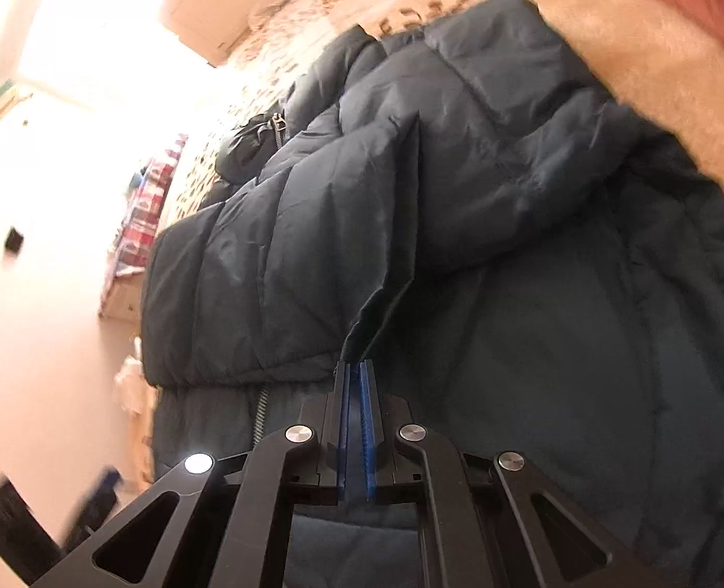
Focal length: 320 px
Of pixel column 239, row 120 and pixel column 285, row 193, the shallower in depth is pixel column 285, row 193.
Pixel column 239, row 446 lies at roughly one hundred eighty-three millimetres from the camera.
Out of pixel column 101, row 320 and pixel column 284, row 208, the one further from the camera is pixel column 101, row 320.
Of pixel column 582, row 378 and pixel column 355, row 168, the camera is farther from pixel column 355, row 168.
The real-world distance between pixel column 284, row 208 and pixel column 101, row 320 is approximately one thousand nine hundred twenty-eight millimetres.
